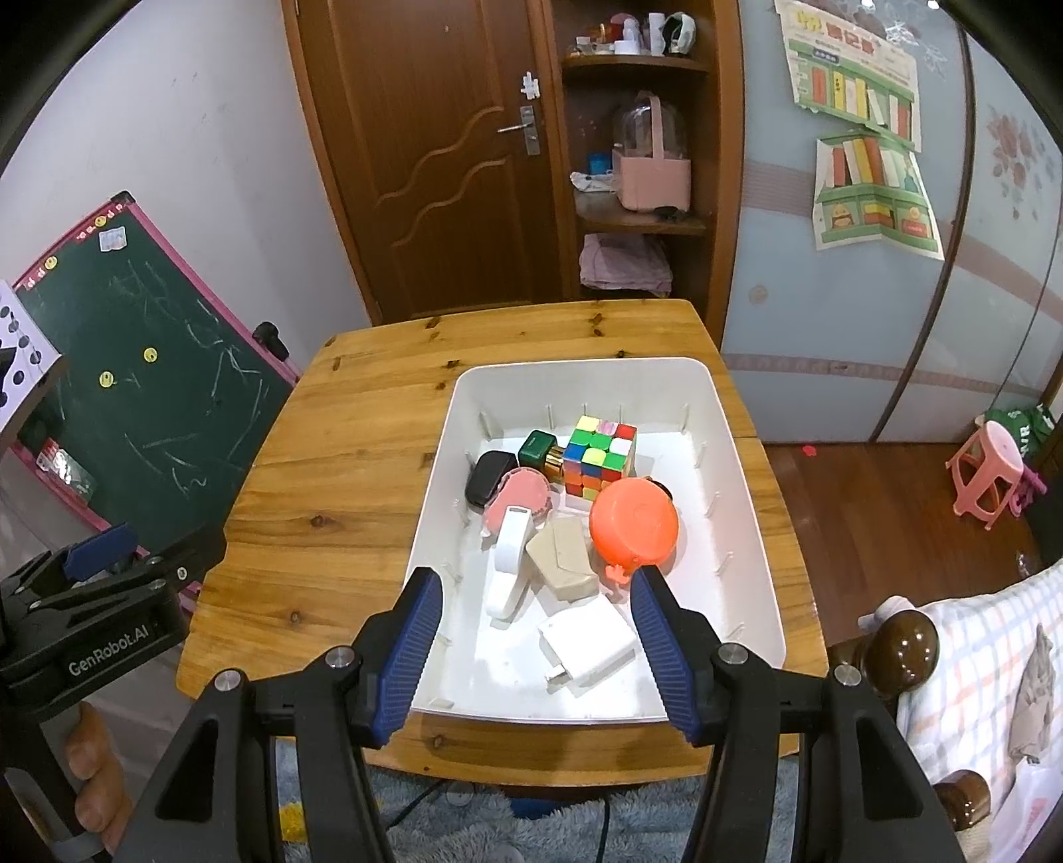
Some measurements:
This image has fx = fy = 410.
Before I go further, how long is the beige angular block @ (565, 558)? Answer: about 67 millimeters
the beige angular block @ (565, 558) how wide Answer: about 41 millimeters
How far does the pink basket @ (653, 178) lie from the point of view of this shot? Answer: about 770 millimeters
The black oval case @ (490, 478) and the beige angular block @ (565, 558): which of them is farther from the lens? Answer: the black oval case
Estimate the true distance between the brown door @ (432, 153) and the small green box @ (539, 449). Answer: about 1347 millimeters
